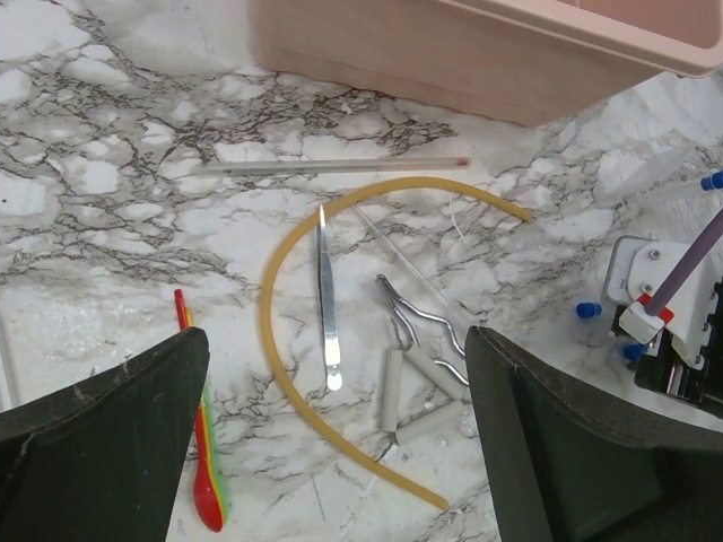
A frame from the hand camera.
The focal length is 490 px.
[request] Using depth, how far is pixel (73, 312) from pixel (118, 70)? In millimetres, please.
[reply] Roughly 154 millimetres.
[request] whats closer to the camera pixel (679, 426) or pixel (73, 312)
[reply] Pixel (679, 426).
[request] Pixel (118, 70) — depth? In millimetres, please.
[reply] Roughly 308 millimetres.
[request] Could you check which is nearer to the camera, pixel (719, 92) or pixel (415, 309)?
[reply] Pixel (415, 309).
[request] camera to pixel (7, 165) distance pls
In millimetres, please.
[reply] Roughly 280 millimetres.
